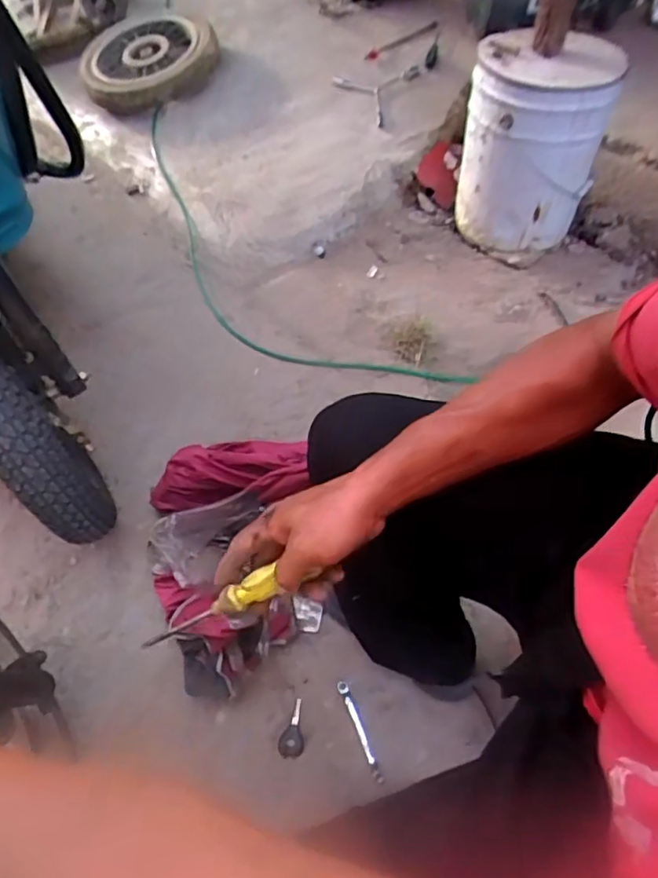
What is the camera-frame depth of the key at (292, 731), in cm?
85.1
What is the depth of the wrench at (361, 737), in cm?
83.8
